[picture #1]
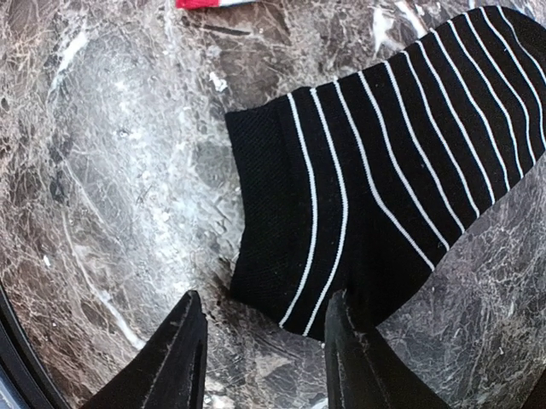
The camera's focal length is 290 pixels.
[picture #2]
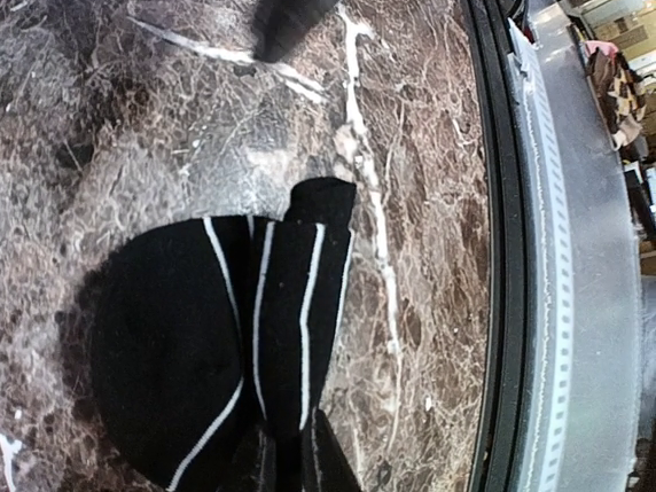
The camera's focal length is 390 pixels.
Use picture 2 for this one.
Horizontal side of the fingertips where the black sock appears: left
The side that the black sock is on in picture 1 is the right.
